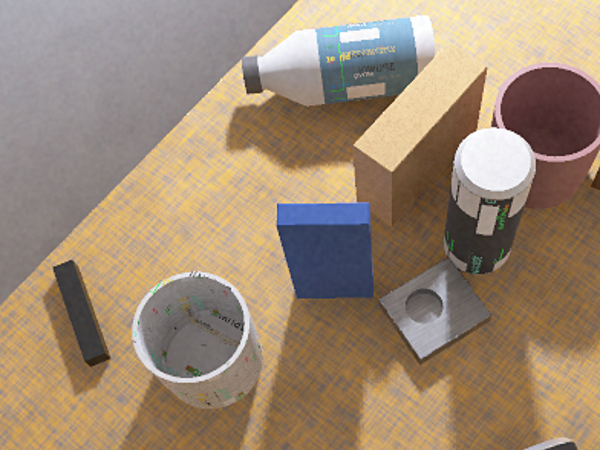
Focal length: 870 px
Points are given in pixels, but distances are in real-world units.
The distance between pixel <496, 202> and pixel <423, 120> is 4.1 in.
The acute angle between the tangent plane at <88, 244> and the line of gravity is 90°.
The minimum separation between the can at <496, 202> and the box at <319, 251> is 2.4 in.
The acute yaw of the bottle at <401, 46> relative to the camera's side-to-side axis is 6°.
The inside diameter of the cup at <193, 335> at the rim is 2.9 in.
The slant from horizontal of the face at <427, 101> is 0°.
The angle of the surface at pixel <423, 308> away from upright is 90°.
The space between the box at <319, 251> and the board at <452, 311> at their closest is 0.3 in.
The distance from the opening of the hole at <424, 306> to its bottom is 0.4 in.
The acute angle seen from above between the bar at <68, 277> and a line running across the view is 68°.
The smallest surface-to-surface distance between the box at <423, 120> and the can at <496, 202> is 1.4 in.
